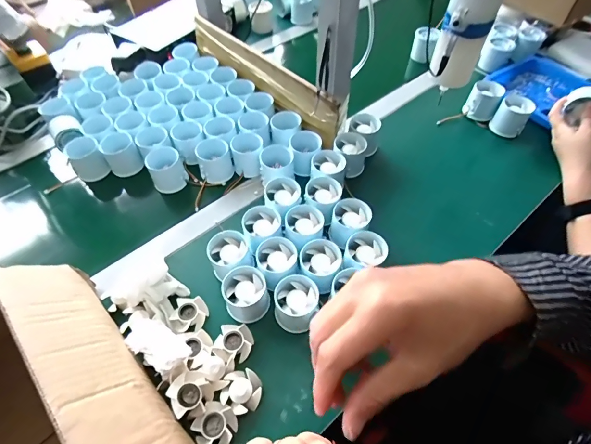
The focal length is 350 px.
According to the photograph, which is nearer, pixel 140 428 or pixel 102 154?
pixel 140 428

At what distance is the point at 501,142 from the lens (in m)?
0.655

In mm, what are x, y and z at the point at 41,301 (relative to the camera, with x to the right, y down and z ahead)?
(-256, 80, 358)

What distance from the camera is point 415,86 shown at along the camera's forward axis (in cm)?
70.3

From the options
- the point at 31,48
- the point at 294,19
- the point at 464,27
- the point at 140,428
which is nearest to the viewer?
the point at 140,428

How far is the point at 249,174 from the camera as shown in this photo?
58.9 cm

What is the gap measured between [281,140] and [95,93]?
37.2 cm

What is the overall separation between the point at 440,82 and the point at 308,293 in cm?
32.1

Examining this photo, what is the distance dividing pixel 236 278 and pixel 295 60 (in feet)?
2.695

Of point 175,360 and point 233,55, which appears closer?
point 175,360

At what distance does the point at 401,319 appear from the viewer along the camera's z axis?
0.689ft

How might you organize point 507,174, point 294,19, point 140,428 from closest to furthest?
point 140,428 → point 507,174 → point 294,19

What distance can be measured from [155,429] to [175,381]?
6.1 cm

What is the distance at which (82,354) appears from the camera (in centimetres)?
33.7

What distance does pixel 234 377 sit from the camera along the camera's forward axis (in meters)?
0.393

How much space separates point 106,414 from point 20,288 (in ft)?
0.531

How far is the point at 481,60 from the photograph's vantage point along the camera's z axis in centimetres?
76.5

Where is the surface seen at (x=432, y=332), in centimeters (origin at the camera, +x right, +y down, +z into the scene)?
(8.5, 6.8, 21.9)

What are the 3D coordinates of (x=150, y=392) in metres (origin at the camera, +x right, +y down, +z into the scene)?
(-0.143, 0.168, 0.350)

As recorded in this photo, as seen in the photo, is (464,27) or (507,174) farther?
(507,174)

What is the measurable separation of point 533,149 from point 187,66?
0.680 metres

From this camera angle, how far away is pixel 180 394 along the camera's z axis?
1.195 feet

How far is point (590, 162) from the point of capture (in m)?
0.538
